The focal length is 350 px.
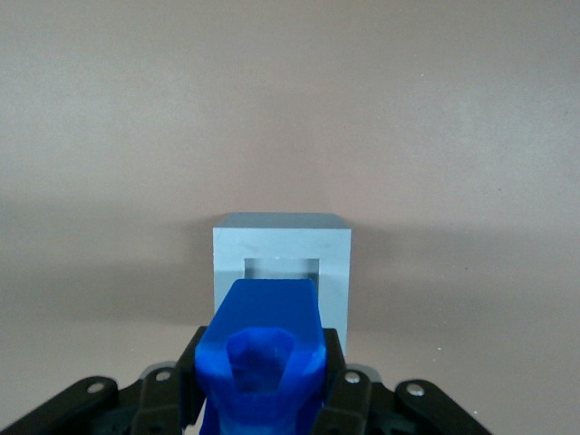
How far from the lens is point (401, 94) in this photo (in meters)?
0.296

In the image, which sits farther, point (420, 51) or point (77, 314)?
point (77, 314)

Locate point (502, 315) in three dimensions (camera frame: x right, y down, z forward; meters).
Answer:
(0.198, 0.093, 0.329)

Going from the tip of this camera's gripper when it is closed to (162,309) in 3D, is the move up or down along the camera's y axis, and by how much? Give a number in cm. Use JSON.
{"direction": "down", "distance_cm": 2.9}

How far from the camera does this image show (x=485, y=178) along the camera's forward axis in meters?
0.309

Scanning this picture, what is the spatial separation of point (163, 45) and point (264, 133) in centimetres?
10.7

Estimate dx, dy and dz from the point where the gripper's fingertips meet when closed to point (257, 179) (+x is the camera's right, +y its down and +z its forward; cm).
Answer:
(-2.1, -8.6, 14.6)

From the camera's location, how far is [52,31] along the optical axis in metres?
0.276

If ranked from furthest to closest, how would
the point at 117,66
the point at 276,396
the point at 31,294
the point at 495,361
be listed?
the point at 495,361 > the point at 31,294 > the point at 117,66 > the point at 276,396

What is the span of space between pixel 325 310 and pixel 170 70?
0.226m

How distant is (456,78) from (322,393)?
282 mm

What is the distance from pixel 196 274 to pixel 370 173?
0.582ft

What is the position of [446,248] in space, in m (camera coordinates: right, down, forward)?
(0.139, 0.028, 0.317)

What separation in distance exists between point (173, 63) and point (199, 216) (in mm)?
127

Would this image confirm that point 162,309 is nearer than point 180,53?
No

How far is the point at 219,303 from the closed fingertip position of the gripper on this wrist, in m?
0.088

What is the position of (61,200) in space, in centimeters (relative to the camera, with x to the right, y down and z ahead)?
(-19.9, -1.5, 29.6)

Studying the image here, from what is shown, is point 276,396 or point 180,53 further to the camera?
point 180,53

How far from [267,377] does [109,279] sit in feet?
0.774

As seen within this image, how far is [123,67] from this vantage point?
28.3 cm

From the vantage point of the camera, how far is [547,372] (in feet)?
1.116

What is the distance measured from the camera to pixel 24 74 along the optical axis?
28.0cm

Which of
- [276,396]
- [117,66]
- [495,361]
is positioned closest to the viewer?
[276,396]

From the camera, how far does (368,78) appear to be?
0.293m

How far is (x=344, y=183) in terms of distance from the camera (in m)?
0.305

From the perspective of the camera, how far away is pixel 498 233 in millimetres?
317

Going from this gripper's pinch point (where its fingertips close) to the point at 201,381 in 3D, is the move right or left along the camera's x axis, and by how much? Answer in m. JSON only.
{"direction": "left", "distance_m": 0.021}
